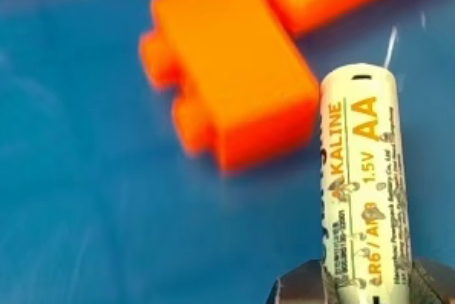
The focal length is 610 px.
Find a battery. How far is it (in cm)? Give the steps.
Position in the image: (366, 197)
Edges: (323, 206), (406, 200)
Apparent span = √((406 - 323)² + (206 - 200)²) = 83 px
Real span ≈ 1.4 cm
Distance from the camera = focal length · real span / apparent span = 610 · 1.4 / 83 = 10.3 cm
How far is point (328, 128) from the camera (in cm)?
10.9
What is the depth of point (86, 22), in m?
0.135
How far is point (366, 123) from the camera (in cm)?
10.5
